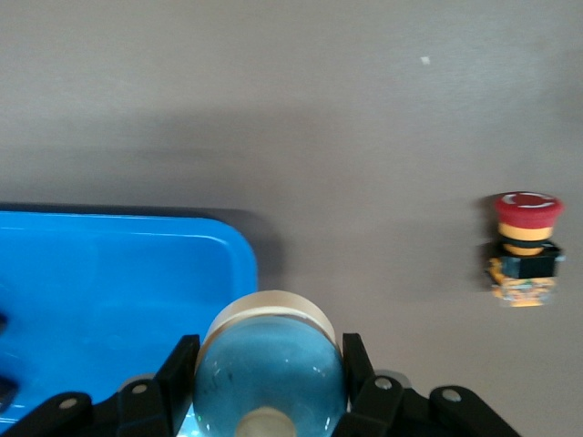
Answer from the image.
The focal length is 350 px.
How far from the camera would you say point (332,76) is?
I'd say 9.4 inches.
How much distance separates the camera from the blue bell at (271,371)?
4.6 inches from the camera.
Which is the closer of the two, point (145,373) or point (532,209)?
Should be point (532,209).
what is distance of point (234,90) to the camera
Estimated at 9.7 inches.
